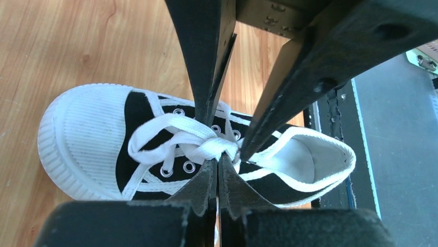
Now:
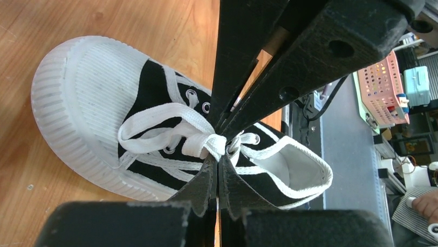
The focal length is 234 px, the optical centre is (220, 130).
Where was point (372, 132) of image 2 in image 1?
[430, 75]
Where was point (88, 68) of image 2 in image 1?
[74, 122]
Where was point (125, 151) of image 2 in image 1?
[124, 186]
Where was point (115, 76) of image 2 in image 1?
[100, 120]
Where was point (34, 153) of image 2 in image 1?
[58, 199]
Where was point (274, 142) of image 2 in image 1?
[276, 139]
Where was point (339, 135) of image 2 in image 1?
[381, 93]
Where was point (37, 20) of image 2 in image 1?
[34, 83]
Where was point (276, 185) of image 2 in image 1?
[286, 183]
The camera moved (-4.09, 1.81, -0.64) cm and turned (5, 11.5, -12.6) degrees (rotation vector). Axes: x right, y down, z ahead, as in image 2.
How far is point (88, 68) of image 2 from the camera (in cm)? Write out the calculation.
In image 1: (74, 122)
Lens distortion: small
Without the rotation = (74, 122) rotated by (-5, -11.5, 12.6) degrees = (4, 100)
Parallax in x = 4 - 88 = -84 px
Pixels from centre = 4 - 220 = -216 px
Depth = (focal length * move right - pixels from centre * move ahead) / parallax = (234 * (-4.09) - (-216) * (-0.64)) / (-84) = (-957.06 - 138.24) / (-84) = -1095.3 / (-84) = 13.0 cm
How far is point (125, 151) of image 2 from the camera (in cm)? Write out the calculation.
In image 1: (124, 186)
Lens distortion: small
Without the rotation = (124, 186) rotated by (-5, -11.5, 12.6) degrees = (46, 185)
Parallax in x = 46 - 125 = -79 px
Pixels from centre = 46 - 220 = -174 px
Depth = (focal length * move right - pixels from centre * move ahead) / parallax = (234 * (-4.09) - (-174) * (-0.64)) / (-79) = (-957.06 - 111.36) / (-79) = -1068.42 / (-79) = 13.5 cm
